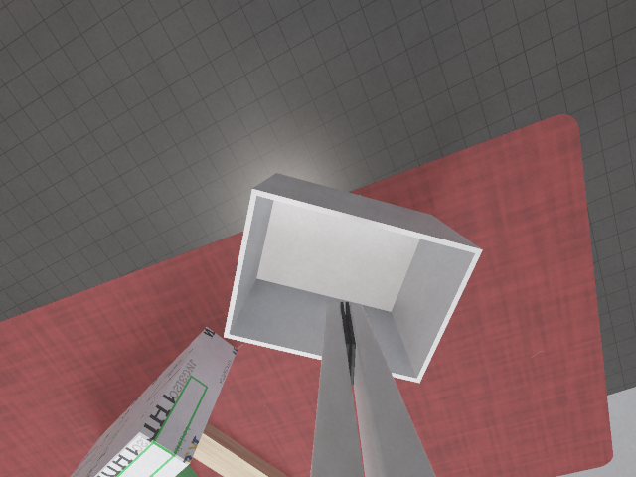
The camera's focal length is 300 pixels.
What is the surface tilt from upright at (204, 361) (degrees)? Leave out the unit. 0
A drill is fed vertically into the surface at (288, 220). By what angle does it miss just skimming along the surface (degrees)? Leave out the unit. 90
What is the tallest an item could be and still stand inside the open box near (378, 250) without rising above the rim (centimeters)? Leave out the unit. 6.6
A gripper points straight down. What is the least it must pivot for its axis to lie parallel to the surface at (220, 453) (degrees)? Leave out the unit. 90
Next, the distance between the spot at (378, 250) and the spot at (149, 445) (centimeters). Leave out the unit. 17.1
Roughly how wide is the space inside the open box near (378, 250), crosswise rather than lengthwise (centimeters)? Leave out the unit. 7.6
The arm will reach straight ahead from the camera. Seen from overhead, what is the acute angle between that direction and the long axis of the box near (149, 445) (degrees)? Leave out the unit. 39
